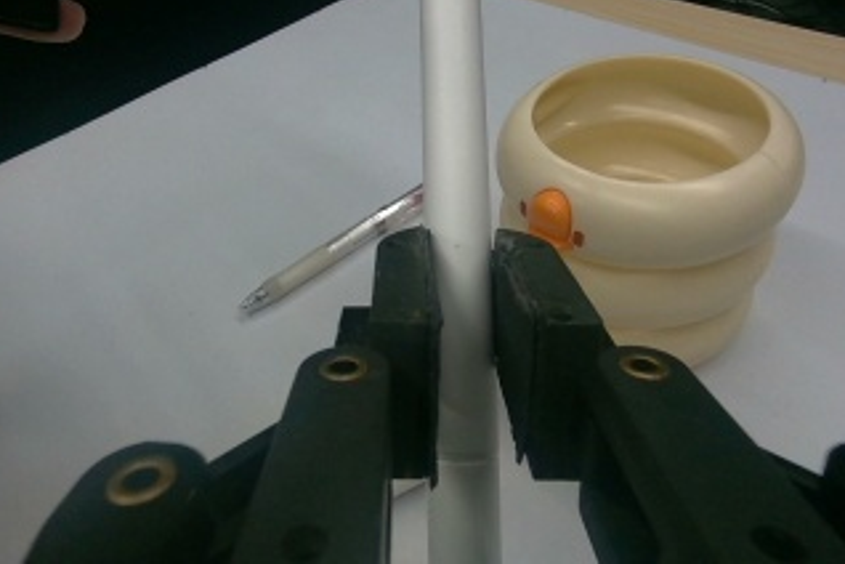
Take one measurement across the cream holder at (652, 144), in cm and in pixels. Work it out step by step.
Actual size ≈ 10.1 cm
Edges: (500, 134), (773, 247)
Apparent size = √((773 − 500)² + (247 − 134)²) = 295 px
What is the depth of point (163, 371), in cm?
27.6
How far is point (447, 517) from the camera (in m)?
0.087
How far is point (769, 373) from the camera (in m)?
0.229
